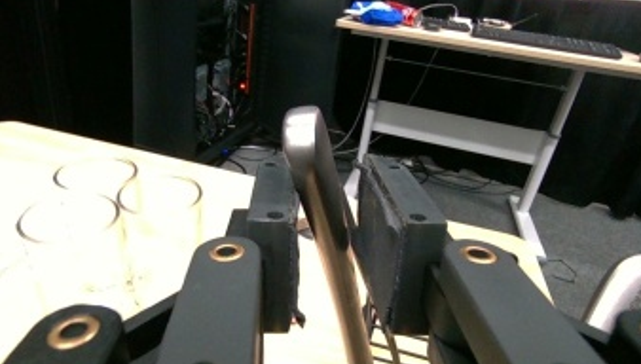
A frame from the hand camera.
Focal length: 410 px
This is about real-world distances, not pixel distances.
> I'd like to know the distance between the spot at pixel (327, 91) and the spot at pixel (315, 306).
4.5 feet
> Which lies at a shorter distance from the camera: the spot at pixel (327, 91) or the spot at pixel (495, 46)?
The spot at pixel (495, 46)
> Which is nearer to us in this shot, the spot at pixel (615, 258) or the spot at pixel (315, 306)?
The spot at pixel (315, 306)
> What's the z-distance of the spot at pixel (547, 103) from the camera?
5.8 feet
